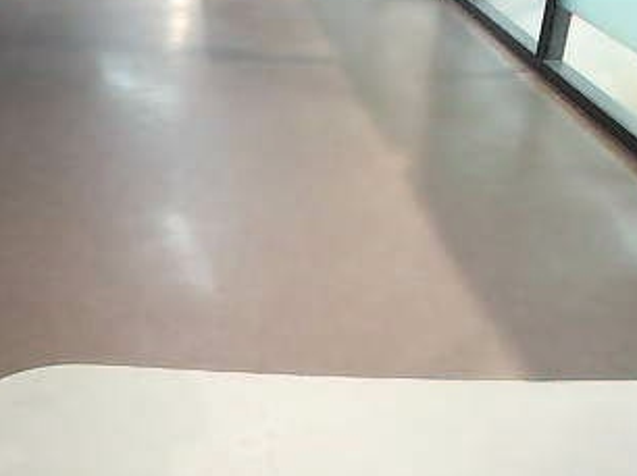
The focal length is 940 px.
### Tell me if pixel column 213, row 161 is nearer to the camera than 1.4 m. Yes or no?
no

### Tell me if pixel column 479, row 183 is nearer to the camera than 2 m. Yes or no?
no

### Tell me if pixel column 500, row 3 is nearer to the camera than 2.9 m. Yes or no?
no

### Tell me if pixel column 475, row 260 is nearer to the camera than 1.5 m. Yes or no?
no

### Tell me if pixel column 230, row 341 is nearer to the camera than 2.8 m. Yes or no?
yes

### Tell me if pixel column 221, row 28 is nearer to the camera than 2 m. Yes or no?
no

